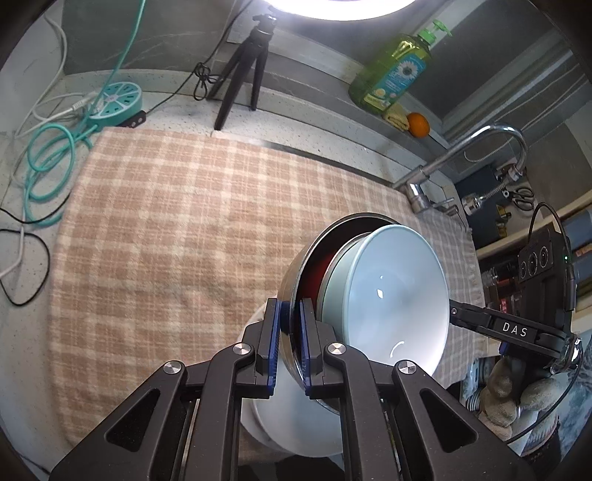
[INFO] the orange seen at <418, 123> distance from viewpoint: 0.463 m
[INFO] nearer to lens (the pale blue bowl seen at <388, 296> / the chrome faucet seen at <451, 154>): the pale blue bowl
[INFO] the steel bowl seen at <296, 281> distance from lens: 0.116 m
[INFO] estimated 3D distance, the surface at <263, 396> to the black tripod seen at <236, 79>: 0.372 m
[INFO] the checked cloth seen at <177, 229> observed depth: 0.226 m
